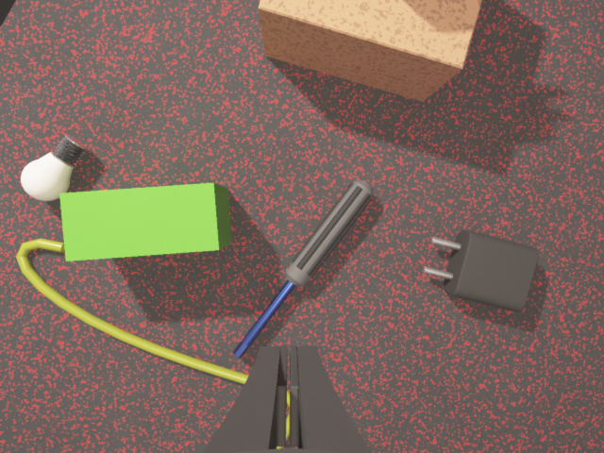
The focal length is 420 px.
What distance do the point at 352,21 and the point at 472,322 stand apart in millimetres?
198

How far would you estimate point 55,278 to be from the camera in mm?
263

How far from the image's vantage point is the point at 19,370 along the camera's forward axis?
26.4cm

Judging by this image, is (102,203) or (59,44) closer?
(102,203)

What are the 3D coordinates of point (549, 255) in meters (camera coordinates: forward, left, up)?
(0.273, -0.162, -0.019)

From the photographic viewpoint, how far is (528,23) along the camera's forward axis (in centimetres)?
26.6

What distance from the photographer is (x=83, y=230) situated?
8.38 inches

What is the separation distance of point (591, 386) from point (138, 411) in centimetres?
29.9

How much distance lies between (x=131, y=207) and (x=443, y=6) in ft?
0.60

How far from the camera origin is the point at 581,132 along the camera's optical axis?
0.27 m

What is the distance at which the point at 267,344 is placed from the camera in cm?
26.9

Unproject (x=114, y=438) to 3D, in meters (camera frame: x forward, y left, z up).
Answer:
(0.268, 0.121, -0.137)

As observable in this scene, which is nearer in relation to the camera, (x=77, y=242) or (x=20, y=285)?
(x=77, y=242)

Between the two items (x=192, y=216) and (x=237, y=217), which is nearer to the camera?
(x=192, y=216)

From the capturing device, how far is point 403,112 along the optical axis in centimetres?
26.6

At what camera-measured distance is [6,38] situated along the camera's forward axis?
256mm

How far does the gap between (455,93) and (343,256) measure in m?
0.13
